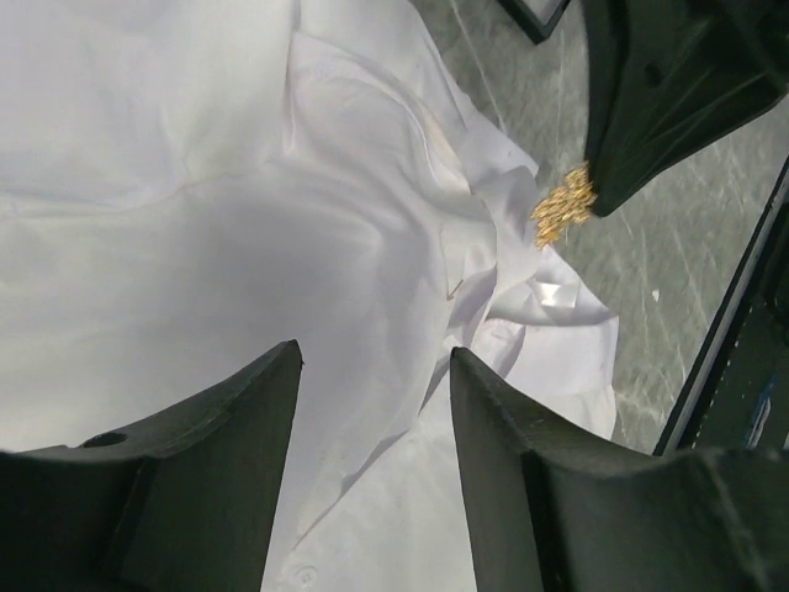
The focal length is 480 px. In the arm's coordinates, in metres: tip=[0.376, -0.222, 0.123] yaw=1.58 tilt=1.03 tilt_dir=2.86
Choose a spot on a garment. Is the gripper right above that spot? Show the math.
Garment: pixel (237, 178)
Spot straight below the gripper: (291, 349)
Error right in the picture ~ -0.031 m
Error up in the picture ~ 0.079 m
Picture right, in the arm's axes = (cos(yaw), sin(yaw)) = (cos(1.58), sin(1.58)) = (-0.009, 1.000)
Picture up, in the arm's axes = (-sin(yaw), cos(yaw)) = (-1.000, -0.009)
Move = error right * picture right + error up * picture up = -0.031 * (-0.009, 1.000) + 0.079 * (-1.000, -0.009) = (-0.079, -0.032) m
New position = tip + move = (0.376, -0.222) + (-0.079, -0.032) = (0.297, -0.254) m
Distance to move = sqrt((-0.079)**2 + (-0.032)**2) = 0.085 m
Lined up (within 0.02 m)? 0.085 >= 0.02, so no
